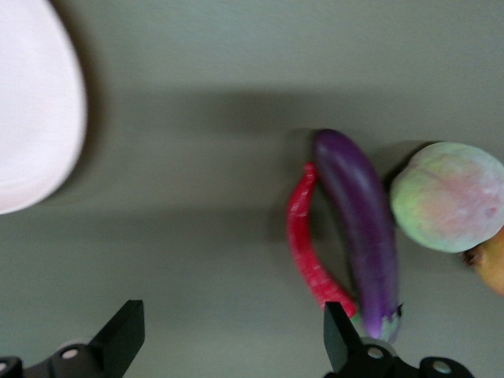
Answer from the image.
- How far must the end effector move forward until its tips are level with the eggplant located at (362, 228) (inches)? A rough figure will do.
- Approx. 3 inches.
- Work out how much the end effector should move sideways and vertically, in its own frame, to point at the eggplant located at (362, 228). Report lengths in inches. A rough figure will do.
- Right by 4 inches, up by 1 inch.
